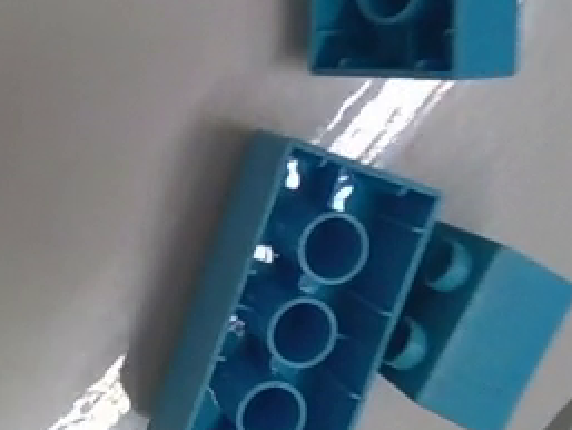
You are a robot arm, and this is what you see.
- Suppose you stand behind the camera facing the same way. Which shoulder, left or right, is the small square light blue brick @ (x=484, y=313) closer to? Answer in JSON.
- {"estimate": "right"}
- Would it be wrong to say the small square light blue brick @ (x=484, y=313) is in the left half of the picture? Answer in JSON.
- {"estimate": "yes"}
